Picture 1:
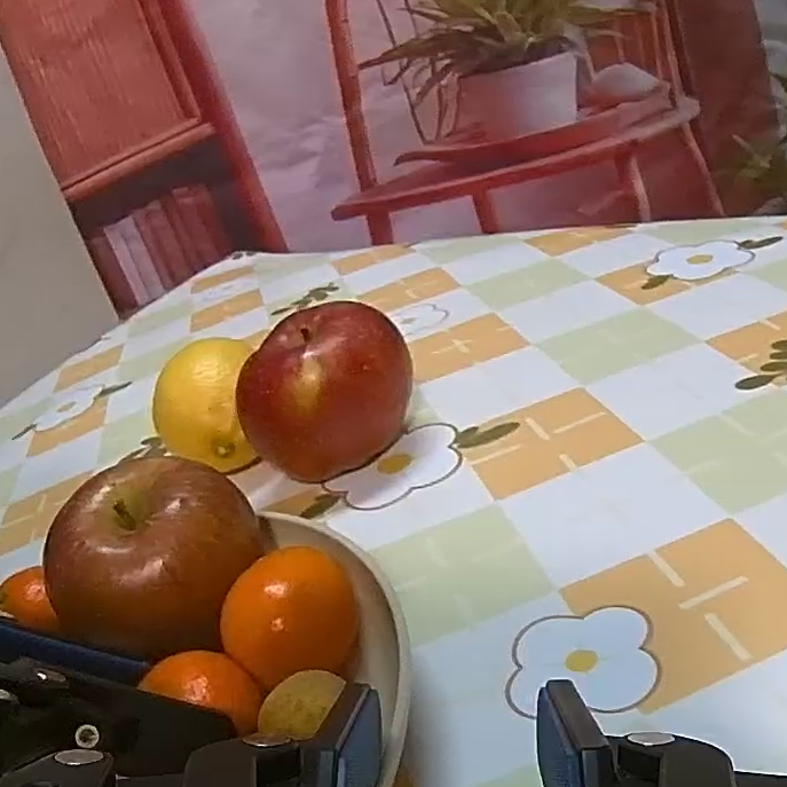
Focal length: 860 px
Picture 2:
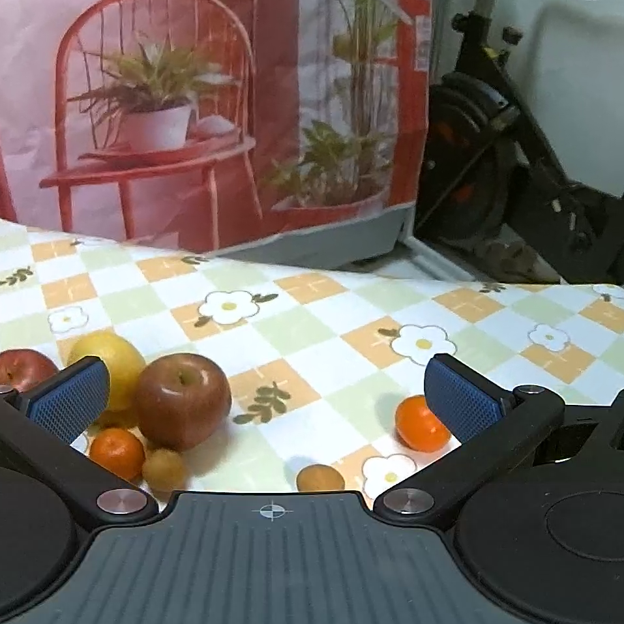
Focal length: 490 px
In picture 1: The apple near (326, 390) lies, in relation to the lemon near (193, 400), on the right side of it in the image.
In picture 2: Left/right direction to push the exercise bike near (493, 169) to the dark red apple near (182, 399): left.
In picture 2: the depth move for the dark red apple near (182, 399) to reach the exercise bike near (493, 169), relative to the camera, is farther
